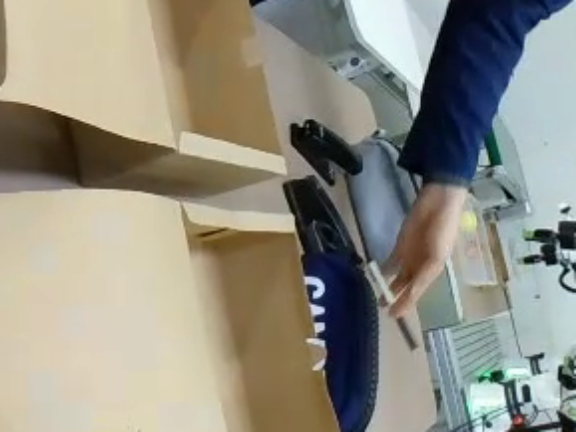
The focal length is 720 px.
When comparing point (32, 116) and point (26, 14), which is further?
point (32, 116)

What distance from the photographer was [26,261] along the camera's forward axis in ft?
1.09

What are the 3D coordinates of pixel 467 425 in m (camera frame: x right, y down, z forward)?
(0.527, 0.615, 2.024)

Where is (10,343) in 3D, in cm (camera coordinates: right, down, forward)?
(-12.6, 5.6, 30.8)

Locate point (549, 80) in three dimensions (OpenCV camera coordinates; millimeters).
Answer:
(1313, -697, 3457)

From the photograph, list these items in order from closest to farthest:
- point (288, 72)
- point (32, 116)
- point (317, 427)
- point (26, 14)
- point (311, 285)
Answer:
point (26, 14) < point (32, 116) < point (317, 427) < point (311, 285) < point (288, 72)

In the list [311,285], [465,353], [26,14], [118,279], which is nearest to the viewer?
[26,14]

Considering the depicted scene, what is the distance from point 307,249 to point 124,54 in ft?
1.44

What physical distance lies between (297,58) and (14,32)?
70.7cm

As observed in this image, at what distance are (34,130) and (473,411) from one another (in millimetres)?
1860

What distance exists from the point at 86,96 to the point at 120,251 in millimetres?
88

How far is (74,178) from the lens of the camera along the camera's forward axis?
0.51 meters

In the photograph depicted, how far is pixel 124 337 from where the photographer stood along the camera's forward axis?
1.245 ft

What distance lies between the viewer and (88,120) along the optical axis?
37.1 cm

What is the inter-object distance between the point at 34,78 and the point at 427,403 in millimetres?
982

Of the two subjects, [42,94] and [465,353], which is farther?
[465,353]

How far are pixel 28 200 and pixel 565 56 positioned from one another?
3536 millimetres

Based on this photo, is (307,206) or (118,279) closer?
(118,279)

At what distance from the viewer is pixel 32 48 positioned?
13.12 inches

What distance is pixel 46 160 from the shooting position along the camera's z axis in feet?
1.58

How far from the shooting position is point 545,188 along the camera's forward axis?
3441 mm

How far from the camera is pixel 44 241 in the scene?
34.6 cm

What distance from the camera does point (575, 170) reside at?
11.117ft
